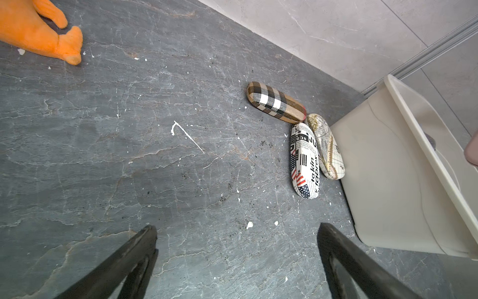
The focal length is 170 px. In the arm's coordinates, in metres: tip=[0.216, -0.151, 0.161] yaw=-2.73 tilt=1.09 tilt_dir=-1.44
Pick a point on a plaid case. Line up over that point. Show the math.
Plaid case: pixel (266, 98)
Spot straight below the gripper: (183, 245)
Error right in the picture: about 0.118 m
Error up in the picture: about 0.251 m
Picture right, in the arm's axes = (cos(yaw), sin(yaw)) = (cos(-2.73), sin(-2.73)) = (-0.916, -0.400)
Picture up, in the arm's axes = (-sin(yaw), cos(yaw)) = (0.400, -0.916)
Move = error right * picture right + error up * picture up = 0.118 * (-0.916, -0.400) + 0.251 * (0.400, -0.916) = (-0.008, -0.277) m
Goal = tip + move = (0.216, -0.151) + (-0.008, -0.277) = (0.208, -0.428) m
Distance to move = sqrt((-0.008)^2 + (-0.277)^2) = 0.277 m
Lined up to begin with (within 0.02 m)? 0.277 >= 0.02, so no
